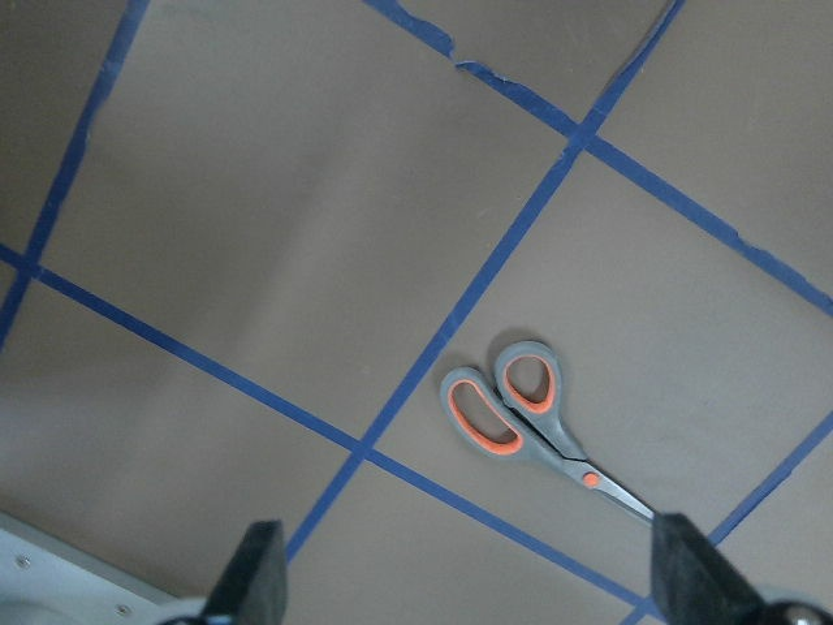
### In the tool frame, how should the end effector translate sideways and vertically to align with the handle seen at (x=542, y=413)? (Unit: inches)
2.5 inches right / 1.0 inches down

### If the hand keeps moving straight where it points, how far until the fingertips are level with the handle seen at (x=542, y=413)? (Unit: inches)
8.5 inches

